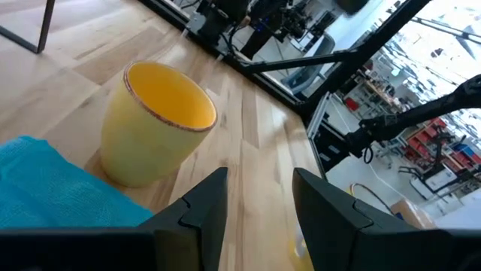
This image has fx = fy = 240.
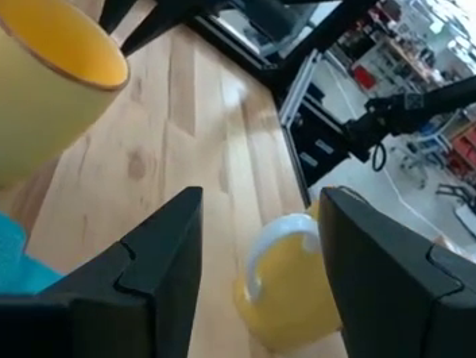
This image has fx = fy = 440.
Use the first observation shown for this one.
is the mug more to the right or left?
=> Left
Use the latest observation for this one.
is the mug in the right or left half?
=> Left
